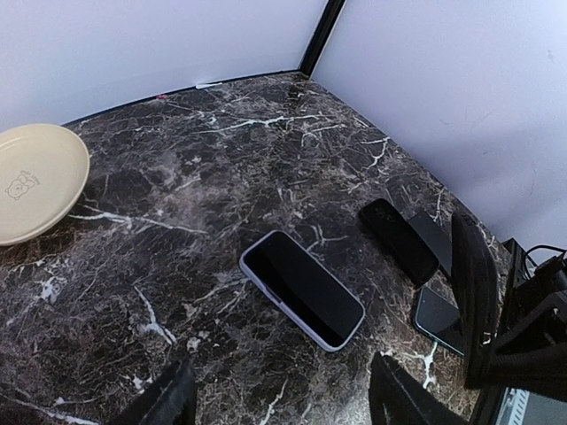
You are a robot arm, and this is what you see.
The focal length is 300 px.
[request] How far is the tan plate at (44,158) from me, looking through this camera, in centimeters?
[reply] 32.1 centimeters
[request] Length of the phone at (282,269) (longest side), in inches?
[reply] 6.0 inches
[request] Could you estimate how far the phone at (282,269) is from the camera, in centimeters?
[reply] 33.9 centimeters
